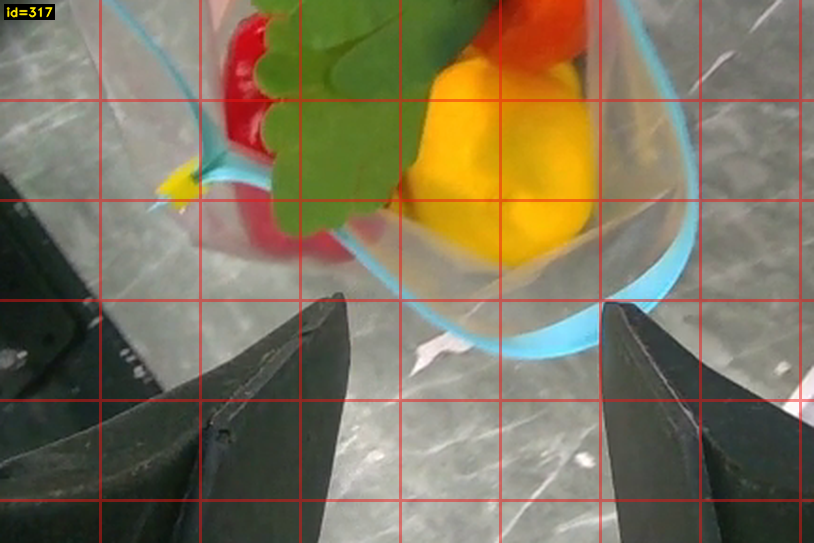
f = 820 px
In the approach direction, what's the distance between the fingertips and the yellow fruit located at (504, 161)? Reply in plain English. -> Approx. 10.7 cm.
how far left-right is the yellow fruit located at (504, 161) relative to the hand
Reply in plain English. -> For the yellow fruit located at (504, 161): 0.4 cm right.
